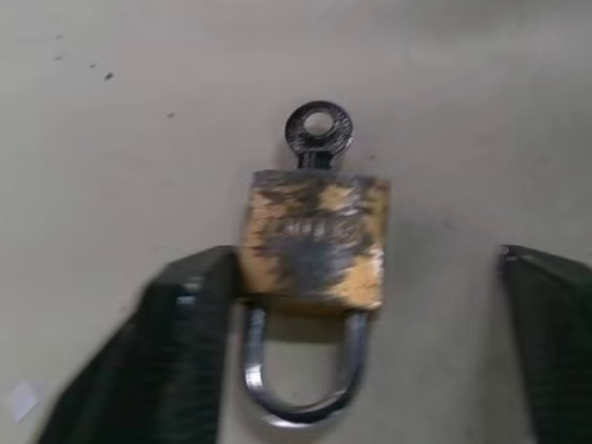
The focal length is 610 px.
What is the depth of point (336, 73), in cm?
12.1
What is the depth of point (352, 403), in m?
0.10
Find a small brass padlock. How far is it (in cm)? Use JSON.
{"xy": [316, 221], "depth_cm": 10.6}
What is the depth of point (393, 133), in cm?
11.3
